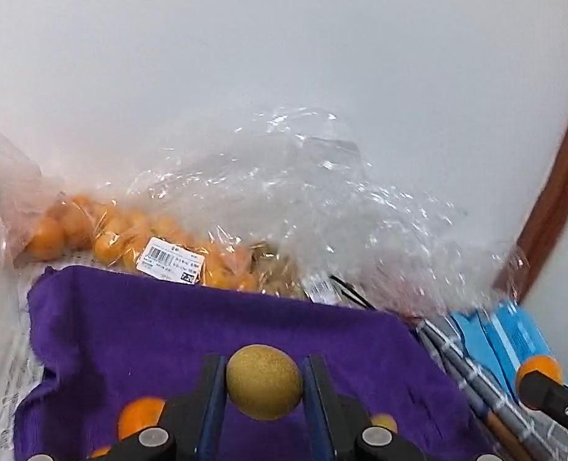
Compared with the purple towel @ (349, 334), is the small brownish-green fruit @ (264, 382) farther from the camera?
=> no
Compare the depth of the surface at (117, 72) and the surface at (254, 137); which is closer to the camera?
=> the surface at (117, 72)
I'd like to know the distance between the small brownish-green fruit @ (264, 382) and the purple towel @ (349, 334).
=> roughly 0.277 meters
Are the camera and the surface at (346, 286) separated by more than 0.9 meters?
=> no
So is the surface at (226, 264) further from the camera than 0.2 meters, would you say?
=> yes
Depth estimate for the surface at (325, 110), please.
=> roughly 0.444 meters
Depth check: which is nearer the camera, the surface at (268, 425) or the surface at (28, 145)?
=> the surface at (268, 425)
